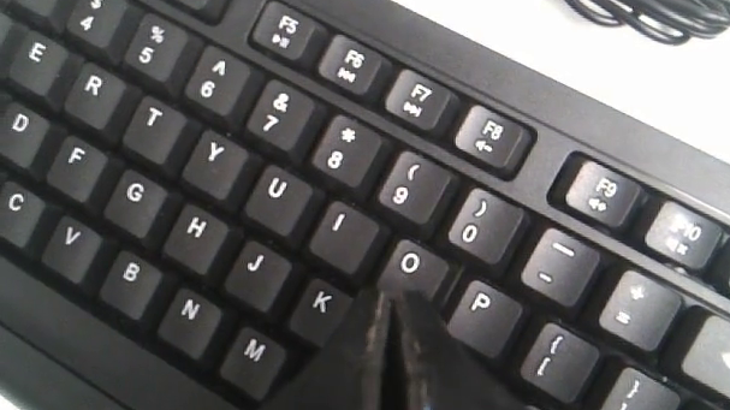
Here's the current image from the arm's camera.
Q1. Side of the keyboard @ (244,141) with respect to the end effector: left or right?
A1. From what I can see, left.

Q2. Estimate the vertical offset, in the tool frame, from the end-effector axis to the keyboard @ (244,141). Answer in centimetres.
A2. The gripper should go 3.4 cm up.

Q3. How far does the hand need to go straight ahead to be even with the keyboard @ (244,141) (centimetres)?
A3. 4.9 cm from the fingertips.

